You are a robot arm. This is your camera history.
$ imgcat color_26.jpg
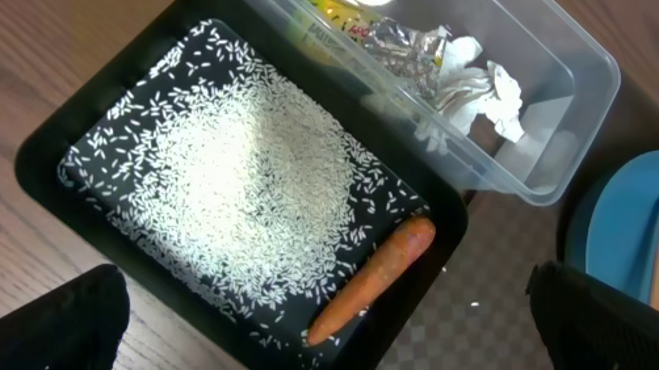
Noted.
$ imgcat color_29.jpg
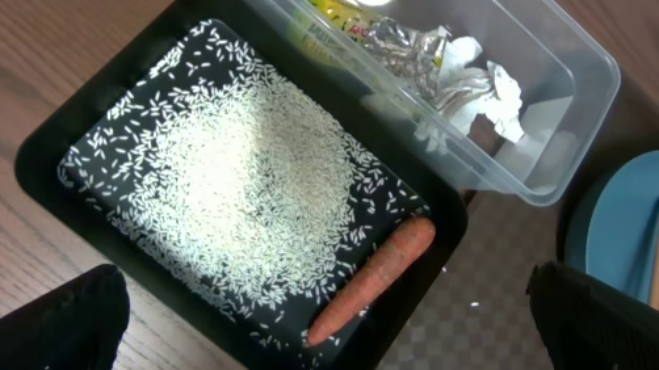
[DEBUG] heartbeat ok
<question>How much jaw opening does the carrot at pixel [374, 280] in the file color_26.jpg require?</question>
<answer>It's about 23 mm across.</answer>
